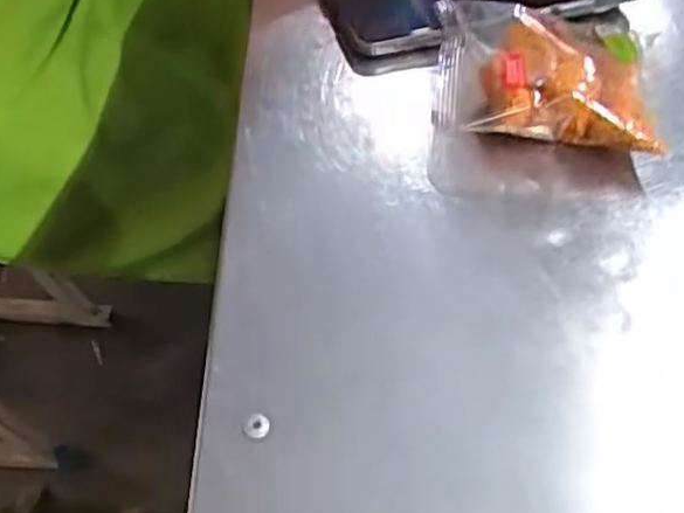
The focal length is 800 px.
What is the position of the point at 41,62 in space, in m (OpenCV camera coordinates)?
(-0.218, -0.140, 0.578)

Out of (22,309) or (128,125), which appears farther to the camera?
(22,309)

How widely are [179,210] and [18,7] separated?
19.4 centimetres

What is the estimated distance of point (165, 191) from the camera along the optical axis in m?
0.661

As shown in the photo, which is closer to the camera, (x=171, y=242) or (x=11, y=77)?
(x=11, y=77)

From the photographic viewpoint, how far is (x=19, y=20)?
564mm

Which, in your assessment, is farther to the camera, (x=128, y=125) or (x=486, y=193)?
(x=128, y=125)

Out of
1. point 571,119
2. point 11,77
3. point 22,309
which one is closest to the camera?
point 571,119

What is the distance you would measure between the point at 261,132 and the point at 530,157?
0.122 meters

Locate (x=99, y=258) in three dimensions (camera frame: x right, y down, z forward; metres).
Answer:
(-0.197, 0.002, 0.646)

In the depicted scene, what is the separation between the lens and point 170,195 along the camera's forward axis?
0.663 metres

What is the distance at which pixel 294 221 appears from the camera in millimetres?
384

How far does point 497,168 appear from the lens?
1.189ft

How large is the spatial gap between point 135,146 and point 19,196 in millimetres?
101

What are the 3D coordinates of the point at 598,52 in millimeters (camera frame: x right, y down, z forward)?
(113, -90, 355)

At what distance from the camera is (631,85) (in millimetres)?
362

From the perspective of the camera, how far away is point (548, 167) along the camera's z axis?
1.196 ft

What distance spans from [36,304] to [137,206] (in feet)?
2.209

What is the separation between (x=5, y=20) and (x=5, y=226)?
149 mm

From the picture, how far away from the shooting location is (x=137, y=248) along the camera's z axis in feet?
2.144

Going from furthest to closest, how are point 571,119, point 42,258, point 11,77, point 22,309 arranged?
1. point 22,309
2. point 42,258
3. point 11,77
4. point 571,119

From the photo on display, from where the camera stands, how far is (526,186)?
367 mm
